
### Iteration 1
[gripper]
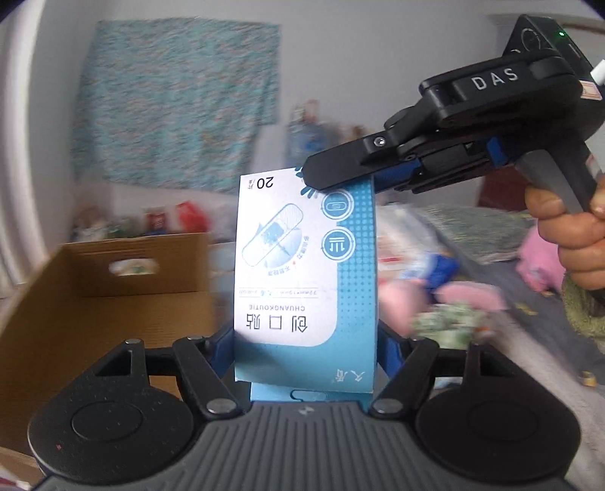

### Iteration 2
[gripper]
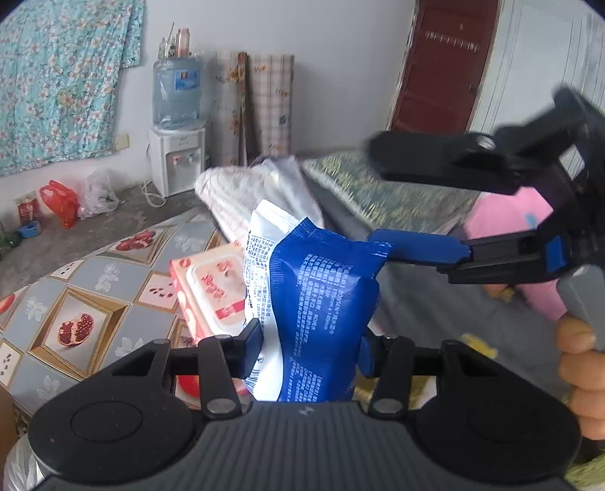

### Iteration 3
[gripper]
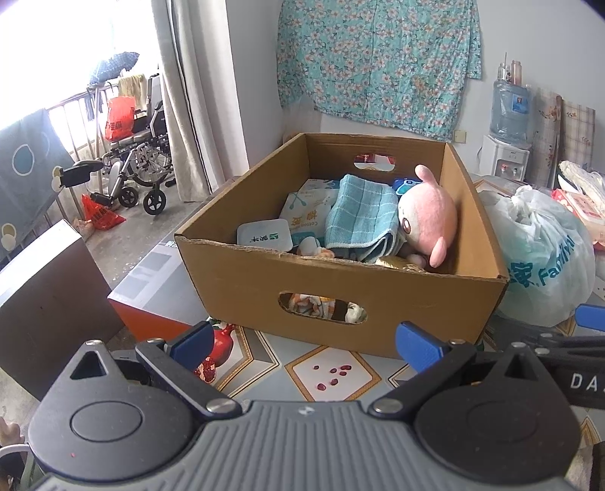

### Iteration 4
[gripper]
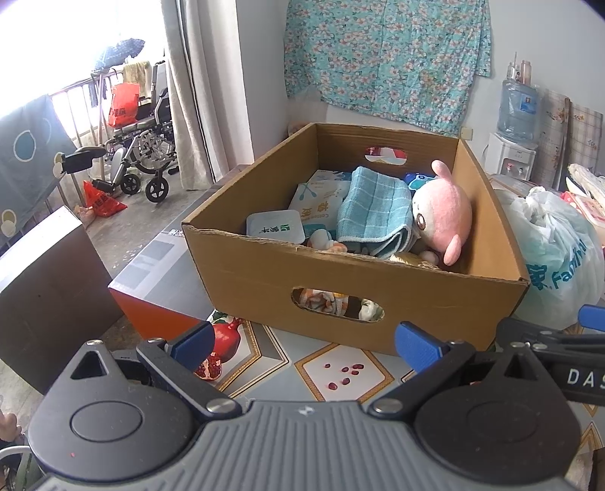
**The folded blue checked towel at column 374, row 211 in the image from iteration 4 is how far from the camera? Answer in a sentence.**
The picture puts the folded blue checked towel at column 374, row 211 in the image from iteration 4 at a depth of 1.2 feet.

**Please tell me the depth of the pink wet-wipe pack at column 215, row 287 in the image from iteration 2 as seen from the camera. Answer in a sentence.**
The z-distance from the camera to the pink wet-wipe pack at column 215, row 287 in the image from iteration 2 is 1.0 feet.

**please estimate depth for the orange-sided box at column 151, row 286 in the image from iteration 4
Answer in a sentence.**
From where the picture was taken, the orange-sided box at column 151, row 286 in the image from iteration 4 is about 1.4 feet away.

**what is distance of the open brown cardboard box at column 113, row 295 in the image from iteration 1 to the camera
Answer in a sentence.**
The open brown cardboard box at column 113, row 295 in the image from iteration 1 has a depth from the camera of 1.4 feet.

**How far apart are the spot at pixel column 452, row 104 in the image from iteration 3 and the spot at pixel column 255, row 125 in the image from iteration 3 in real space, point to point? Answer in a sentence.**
The spot at pixel column 452, row 104 in the image from iteration 3 and the spot at pixel column 255, row 125 in the image from iteration 3 are 4.2 feet apart.

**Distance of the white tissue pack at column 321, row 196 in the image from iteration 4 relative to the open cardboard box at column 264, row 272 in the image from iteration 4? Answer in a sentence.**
Between the open cardboard box at column 264, row 272 in the image from iteration 4 and the white tissue pack at column 321, row 196 in the image from iteration 4, the distance is 0.7 feet.

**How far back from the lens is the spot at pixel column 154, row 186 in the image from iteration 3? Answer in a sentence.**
Looking through the camera, the spot at pixel column 154, row 186 in the image from iteration 3 is about 5.1 feet away.

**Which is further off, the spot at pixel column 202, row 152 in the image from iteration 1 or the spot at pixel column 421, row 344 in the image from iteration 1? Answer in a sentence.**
Of the pair the spot at pixel column 202, row 152 in the image from iteration 1 and the spot at pixel column 421, row 344 in the image from iteration 1, the one farther out is the spot at pixel column 202, row 152 in the image from iteration 1.

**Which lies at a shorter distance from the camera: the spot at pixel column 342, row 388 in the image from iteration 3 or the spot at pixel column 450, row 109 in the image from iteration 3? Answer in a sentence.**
Of the spot at pixel column 342, row 388 in the image from iteration 3 and the spot at pixel column 450, row 109 in the image from iteration 3, nearest the camera position is the spot at pixel column 342, row 388 in the image from iteration 3.

